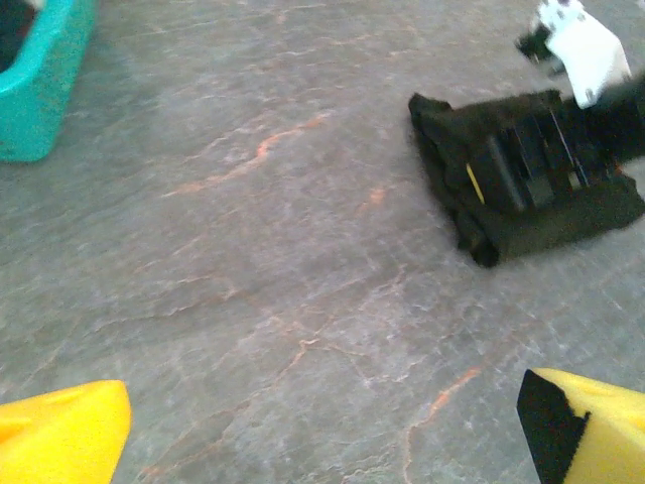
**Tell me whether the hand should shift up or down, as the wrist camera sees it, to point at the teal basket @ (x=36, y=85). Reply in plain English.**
Head up to aim at the teal basket @ (x=36, y=85).

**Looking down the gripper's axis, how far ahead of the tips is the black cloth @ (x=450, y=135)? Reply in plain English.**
That'd be 29.9 centimetres.

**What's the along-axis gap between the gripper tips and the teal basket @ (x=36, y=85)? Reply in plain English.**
Close to 20.2 centimetres.

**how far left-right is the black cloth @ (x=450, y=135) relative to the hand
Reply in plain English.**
11.6 centimetres right, more or less.

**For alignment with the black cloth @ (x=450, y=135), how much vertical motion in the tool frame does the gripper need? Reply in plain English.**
Jog 0.3 centimetres up.

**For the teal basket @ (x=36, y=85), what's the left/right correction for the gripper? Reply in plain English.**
It's 18.7 centimetres left.

